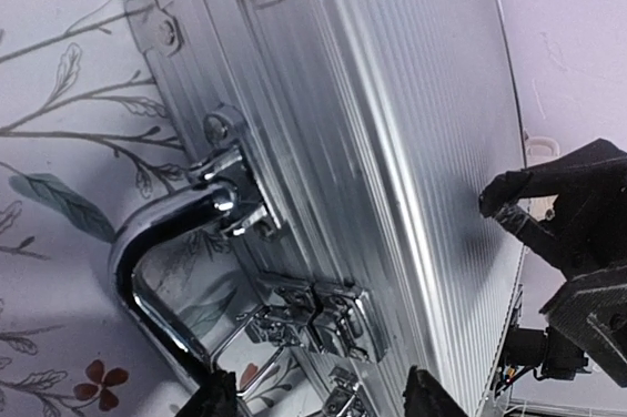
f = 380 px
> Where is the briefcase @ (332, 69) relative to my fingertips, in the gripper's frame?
Right: 0.2 centimeters; up: 8.0 centimeters; forward: 0.6 centimeters.
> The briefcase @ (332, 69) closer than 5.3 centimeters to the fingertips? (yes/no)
No.
